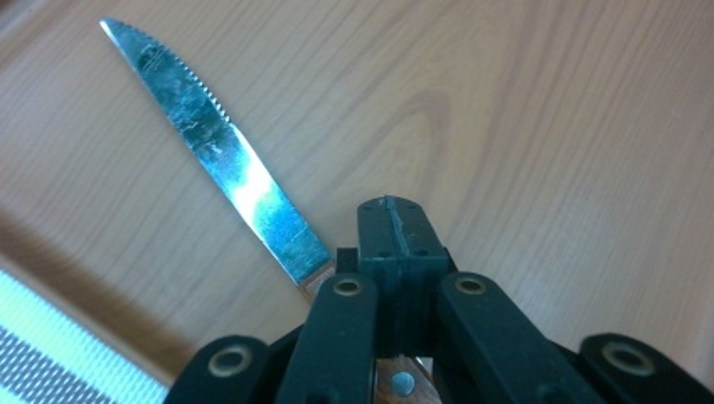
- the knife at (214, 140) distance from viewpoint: 116 mm.
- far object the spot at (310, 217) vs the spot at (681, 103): The spot at (681, 103).
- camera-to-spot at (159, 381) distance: 96 mm.
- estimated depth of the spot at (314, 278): 104 mm.
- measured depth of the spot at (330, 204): 115 mm.
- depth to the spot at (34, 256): 102 mm.
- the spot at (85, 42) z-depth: 122 mm.
